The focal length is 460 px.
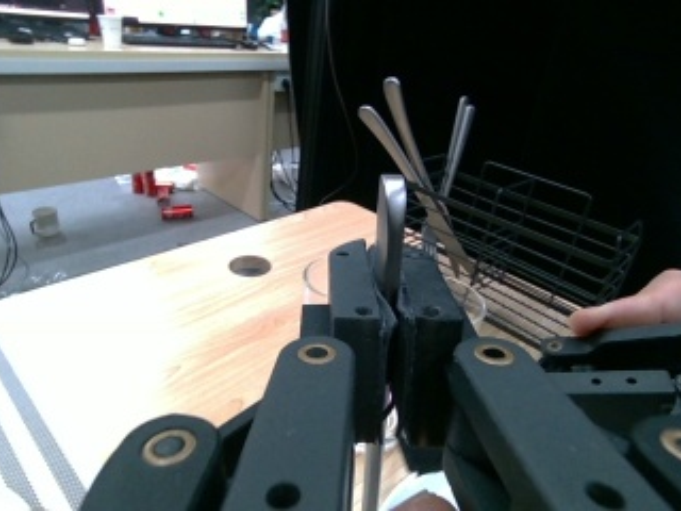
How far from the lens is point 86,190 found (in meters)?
2.289

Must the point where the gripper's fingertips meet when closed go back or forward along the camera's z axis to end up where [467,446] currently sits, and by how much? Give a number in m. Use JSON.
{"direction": "back", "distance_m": 0.040}

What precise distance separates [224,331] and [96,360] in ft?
0.358

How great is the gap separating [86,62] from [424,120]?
1054 millimetres

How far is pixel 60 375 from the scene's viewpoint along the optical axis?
36.1cm

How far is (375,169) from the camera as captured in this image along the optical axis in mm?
1645

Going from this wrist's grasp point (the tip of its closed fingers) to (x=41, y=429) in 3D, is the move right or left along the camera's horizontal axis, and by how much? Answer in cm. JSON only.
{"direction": "left", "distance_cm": 21.7}

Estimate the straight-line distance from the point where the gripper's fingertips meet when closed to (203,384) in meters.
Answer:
0.301

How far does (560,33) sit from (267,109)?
47.76 inches

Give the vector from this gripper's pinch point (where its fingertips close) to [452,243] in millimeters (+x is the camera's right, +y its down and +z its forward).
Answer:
(109, -20, 372)

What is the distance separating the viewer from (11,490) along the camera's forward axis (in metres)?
0.277

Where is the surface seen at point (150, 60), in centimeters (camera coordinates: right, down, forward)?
(-63.6, -65.0, 152.6)

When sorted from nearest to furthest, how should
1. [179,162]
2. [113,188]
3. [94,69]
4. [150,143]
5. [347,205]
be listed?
1. [347,205]
2. [94,69]
3. [150,143]
4. [179,162]
5. [113,188]

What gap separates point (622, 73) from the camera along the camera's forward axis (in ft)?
3.269

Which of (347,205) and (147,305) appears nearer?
(147,305)

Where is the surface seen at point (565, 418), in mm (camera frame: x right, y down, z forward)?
(28, 21, 58)

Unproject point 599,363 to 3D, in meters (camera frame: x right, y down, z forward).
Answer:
(0.092, 0.038, 0.165)

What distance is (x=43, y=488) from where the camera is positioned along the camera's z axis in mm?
281

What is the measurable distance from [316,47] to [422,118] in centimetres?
41.9

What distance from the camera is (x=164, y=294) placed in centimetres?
47.4

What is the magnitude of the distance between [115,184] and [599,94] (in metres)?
2.214

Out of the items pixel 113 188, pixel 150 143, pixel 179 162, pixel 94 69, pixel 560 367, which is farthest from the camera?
pixel 113 188

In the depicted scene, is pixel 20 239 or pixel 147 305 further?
pixel 20 239

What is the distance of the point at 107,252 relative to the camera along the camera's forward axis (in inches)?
70.29

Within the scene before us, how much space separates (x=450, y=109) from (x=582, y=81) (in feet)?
1.222

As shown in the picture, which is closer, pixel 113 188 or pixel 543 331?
pixel 543 331

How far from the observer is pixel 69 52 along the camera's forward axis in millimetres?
1369
